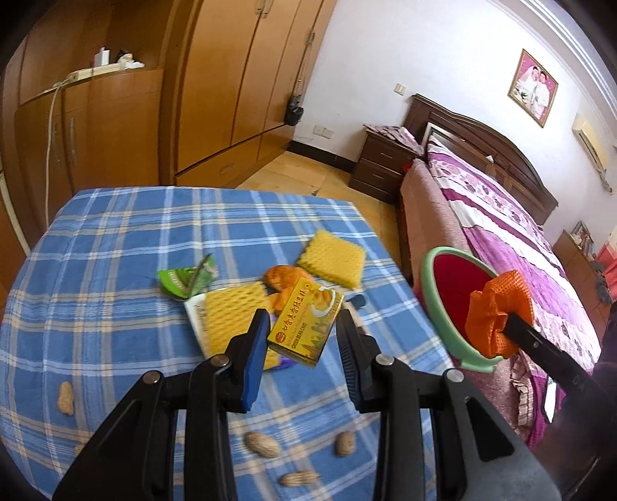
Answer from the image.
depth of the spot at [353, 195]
about 182.3cm
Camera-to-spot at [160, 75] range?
about 48.6cm
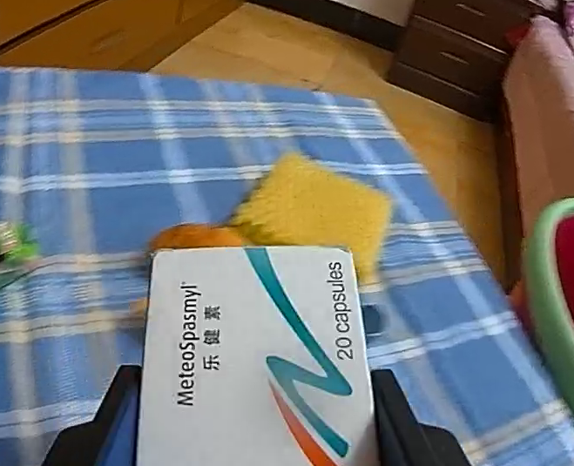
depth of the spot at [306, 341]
about 11.3cm
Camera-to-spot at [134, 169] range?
about 32.5cm
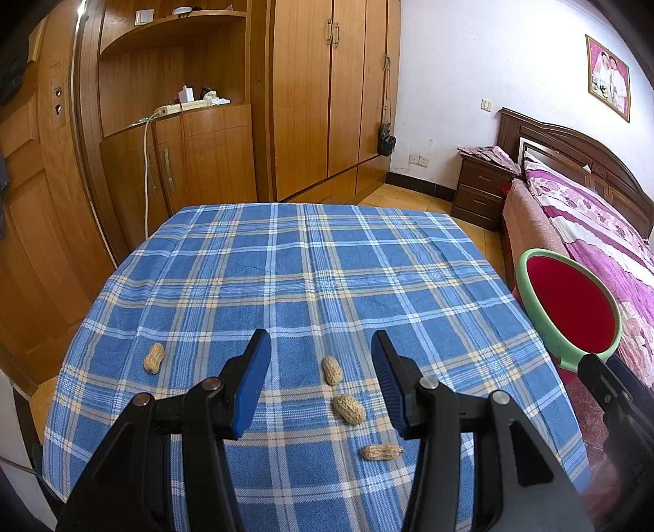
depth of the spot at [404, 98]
about 170.2cm
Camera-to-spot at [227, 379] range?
about 7.7cm
